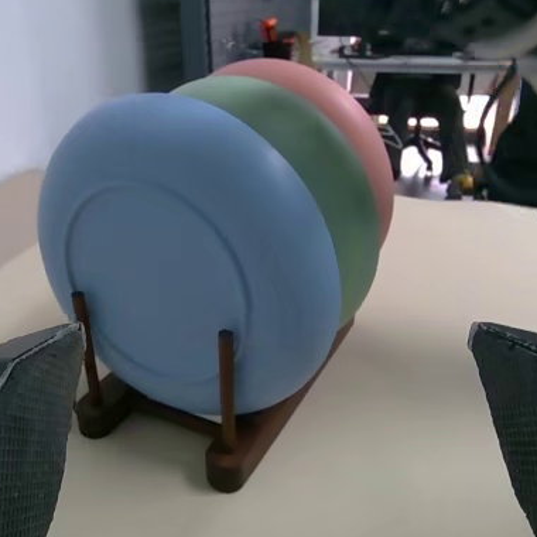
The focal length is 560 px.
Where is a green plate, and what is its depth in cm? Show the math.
Pixel: (284, 120)
Endpoints: (231, 76), (374, 274)
Apparent size = sqrt((374 - 231)^2 + (274 - 76)^2) = 244 px
Actual size: about 14.3 cm
Distance from the camera = focal length * actual size / apparent size = 560 * 14.3 / 244 = 32.8 cm
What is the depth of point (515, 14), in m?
0.247
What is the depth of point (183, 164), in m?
0.254
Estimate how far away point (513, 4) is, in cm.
24.3
